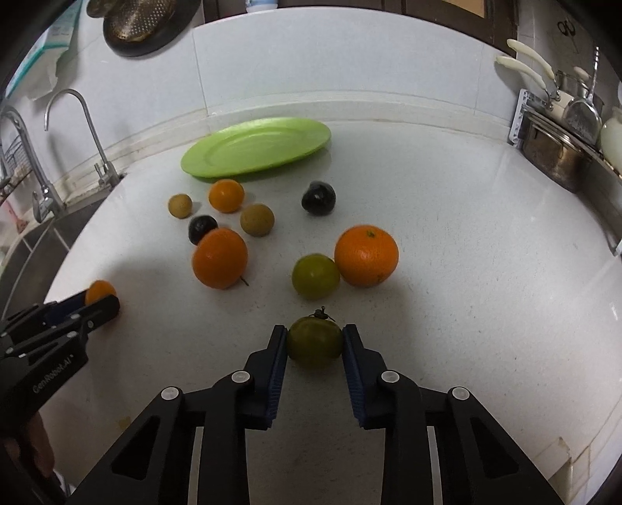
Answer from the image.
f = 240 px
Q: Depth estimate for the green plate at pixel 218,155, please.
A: Looking through the camera, the green plate at pixel 218,155 is about 302 mm away.
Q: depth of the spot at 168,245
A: From the lens, the spot at 168,245 is about 192 mm away.
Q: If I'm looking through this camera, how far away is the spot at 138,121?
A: The estimated depth of the spot at 138,121 from the camera is 334 mm.
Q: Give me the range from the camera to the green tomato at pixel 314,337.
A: From where the picture was taken, the green tomato at pixel 314,337 is about 102 mm away.
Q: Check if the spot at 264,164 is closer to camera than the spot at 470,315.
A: no
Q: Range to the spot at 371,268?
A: In camera coordinates, the spot at 371,268 has a depth of 136 mm.
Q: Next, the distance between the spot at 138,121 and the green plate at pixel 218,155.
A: In the real scene, the spot at 138,121 and the green plate at pixel 218,155 are separated by 277 mm, point to point.
